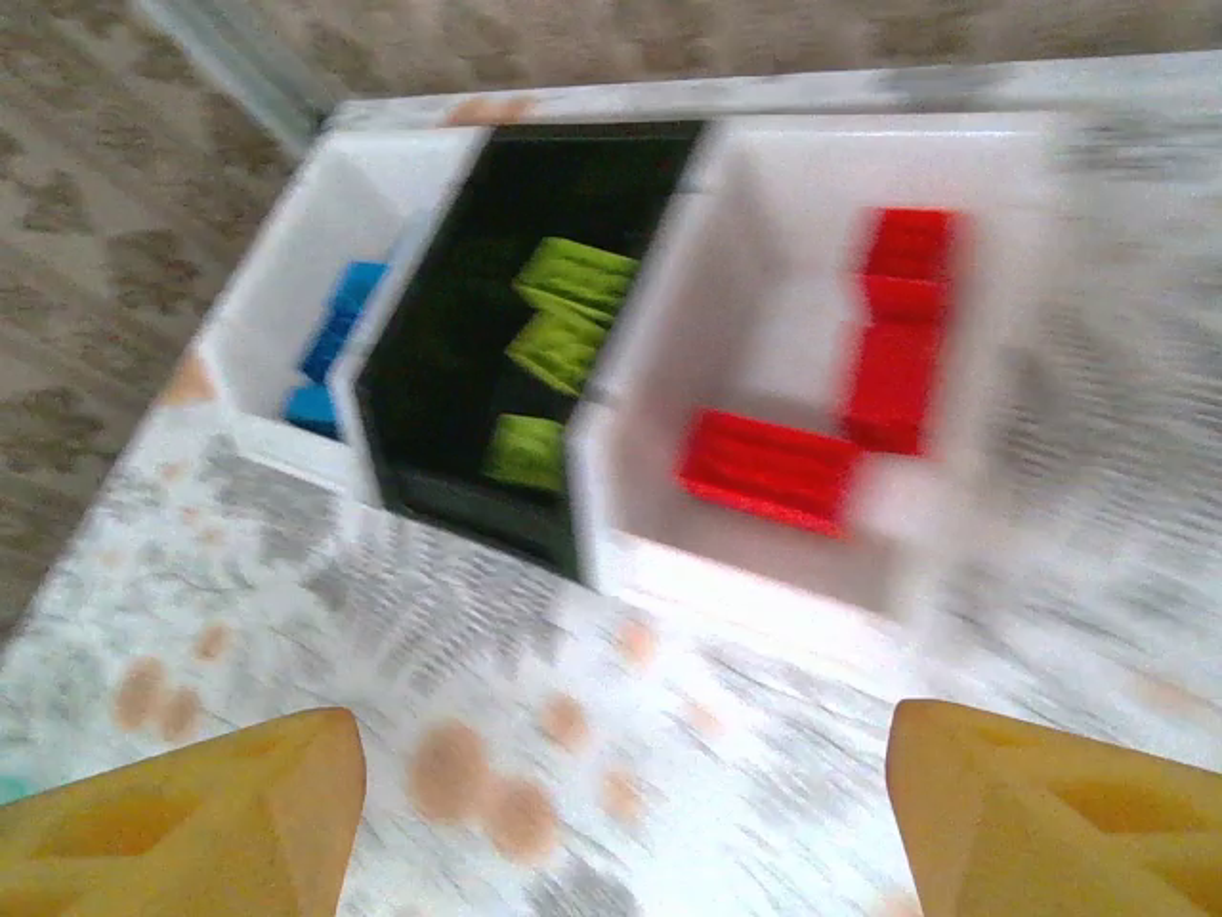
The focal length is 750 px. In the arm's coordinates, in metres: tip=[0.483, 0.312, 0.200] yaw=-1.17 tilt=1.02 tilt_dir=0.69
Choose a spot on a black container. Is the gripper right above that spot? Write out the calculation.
Black container: at (596, 186)
Going straight down, the gripper lands at: (864, 818)
Gap right in the picture ≈ -0.061 m
Gap up in the picture ≈ 0.254 m
Picture right, in the arm's axes = (cos(yaw), sin(yaw)) = (cos(-1.17), sin(-1.17)) = (0.390, -0.921)
Picture up, in the arm's axes = (-sin(yaw), cos(yaw)) = (0.921, 0.390)
Move = gap right × picture right + gap up × picture up = -0.061 × (0.390, -0.921) + 0.254 × (0.921, 0.390) = (0.210, 0.155) m
Goal = tip + move = (0.483, 0.312) + (0.210, 0.155) = (0.693, 0.467) m
Distance to move = √(0.210² + 0.155²) = 0.261 m
Lined up (within 0.02 m)? 0.261 ≥ 0.02, so no
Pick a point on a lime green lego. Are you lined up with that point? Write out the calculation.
Lime green lego: at (579, 277)
Going straight down, the gripper lands at: (864, 818)
Gap right in the picture ≈ -0.087 m
Gap up in the picture ≈ 0.238 m
Picture right, in the arm's axes = (cos(yaw), sin(yaw)) = (cos(-1.17), sin(-1.17)) = (0.390, -0.921)
Picture up, in the arm's axes = (-sin(yaw), cos(yaw)) = (0.921, 0.390)
Move = gap right × picture right + gap up × picture up = -0.087 × (0.390, -0.921) + 0.238 × (0.921, 0.390) = (0.185, 0.173) m
Goal = tip + move = (0.483, 0.312) + (0.185, 0.173) = (0.668, 0.485) m
Distance to move = √(0.185² + 0.173²) = 0.253 m
Lined up (within 0.02 m)? 0.253 ≥ 0.02, so no
